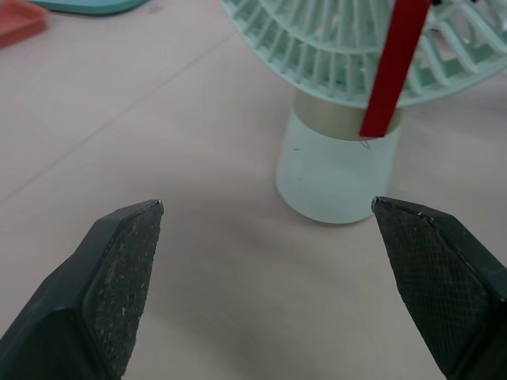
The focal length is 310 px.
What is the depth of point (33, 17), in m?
0.431
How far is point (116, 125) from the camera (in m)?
0.286
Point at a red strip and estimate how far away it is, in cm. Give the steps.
Pixel: (394, 66)
Opposite edges: (378, 62), (407, 72)
Apparent size = sqrt((407 - 378)**2 + (72 - 62)**2) = 31 px
True size ~ 1.1 cm
Depth = focal length * true size / apparent size = 310 * 1.1 / 31 = 11.0 cm
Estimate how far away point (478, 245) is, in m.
0.065
